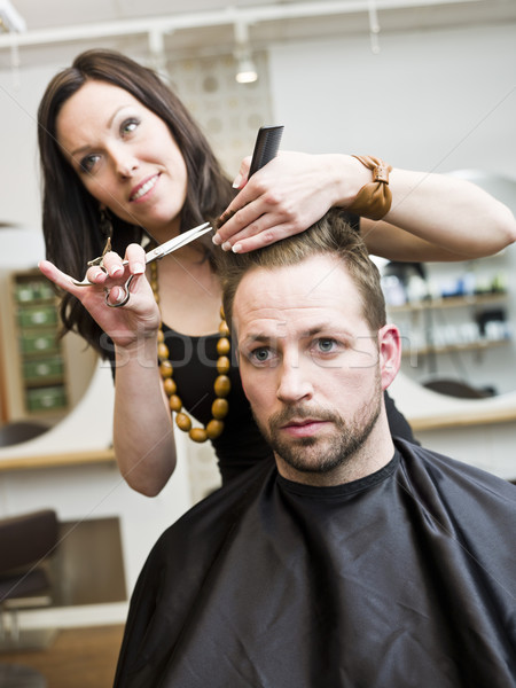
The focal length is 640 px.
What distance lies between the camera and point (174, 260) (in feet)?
4.82

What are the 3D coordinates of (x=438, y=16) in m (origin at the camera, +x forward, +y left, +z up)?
(3.62, -1.02, 1.85)

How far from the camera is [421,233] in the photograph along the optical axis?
117 centimetres

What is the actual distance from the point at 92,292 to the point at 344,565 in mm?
650

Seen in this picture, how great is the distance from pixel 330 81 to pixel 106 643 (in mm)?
3199

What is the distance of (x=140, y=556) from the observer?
3.08m

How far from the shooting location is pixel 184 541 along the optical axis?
1.30m

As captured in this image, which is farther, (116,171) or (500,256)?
(500,256)

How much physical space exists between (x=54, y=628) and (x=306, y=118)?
10.2ft

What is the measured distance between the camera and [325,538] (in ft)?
3.87

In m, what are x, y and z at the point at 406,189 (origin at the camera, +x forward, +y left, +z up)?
(1.13, -0.26, 0.27)

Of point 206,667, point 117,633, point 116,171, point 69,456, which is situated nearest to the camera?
point 206,667

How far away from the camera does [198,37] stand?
3547mm

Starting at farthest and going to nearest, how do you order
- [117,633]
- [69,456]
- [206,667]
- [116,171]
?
[69,456] → [117,633] → [116,171] → [206,667]

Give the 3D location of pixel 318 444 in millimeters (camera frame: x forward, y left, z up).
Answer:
(1119, -105, -175)

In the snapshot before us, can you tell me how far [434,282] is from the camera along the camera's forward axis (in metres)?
3.87

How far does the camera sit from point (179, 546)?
1.30m

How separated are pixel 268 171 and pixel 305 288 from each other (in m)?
0.22

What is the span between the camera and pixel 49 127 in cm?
135

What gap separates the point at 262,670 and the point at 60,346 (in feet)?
10.1

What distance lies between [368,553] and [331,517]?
9 centimetres

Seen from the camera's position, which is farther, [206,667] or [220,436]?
[220,436]
